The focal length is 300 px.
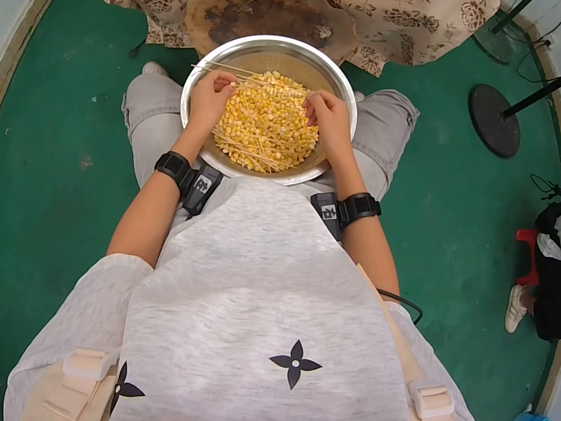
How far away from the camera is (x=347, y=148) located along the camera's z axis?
42.9 centimetres

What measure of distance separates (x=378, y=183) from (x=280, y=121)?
8.41 inches

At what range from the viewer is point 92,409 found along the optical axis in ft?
0.374

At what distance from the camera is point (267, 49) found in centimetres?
52.1

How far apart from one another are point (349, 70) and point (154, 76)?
0.878 metres

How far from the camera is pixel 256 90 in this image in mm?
561

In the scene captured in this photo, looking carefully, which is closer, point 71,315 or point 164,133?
point 71,315

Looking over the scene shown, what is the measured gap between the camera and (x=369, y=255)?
0.383 metres

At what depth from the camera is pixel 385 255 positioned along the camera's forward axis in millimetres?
389

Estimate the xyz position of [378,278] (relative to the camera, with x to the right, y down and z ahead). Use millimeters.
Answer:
(131, 90, 378)

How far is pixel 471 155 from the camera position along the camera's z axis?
3.914ft

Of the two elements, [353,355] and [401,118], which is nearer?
[353,355]

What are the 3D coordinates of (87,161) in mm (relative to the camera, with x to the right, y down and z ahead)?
(-735, -192, 961)

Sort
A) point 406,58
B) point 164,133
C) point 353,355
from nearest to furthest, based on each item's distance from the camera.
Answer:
point 353,355
point 164,133
point 406,58

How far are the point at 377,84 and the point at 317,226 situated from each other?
3.518 ft

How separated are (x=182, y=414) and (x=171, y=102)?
534mm

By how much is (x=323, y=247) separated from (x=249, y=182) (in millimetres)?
124

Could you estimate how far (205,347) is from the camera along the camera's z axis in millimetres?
191

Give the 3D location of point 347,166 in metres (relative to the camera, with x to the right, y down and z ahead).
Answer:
(0.097, -0.064, 0.424)

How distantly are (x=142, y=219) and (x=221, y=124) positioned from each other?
0.278 meters

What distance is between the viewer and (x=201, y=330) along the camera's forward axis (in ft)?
0.648

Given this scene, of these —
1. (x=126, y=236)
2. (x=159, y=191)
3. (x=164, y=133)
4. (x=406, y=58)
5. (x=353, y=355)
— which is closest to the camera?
(x=353, y=355)

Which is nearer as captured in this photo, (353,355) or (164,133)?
(353,355)
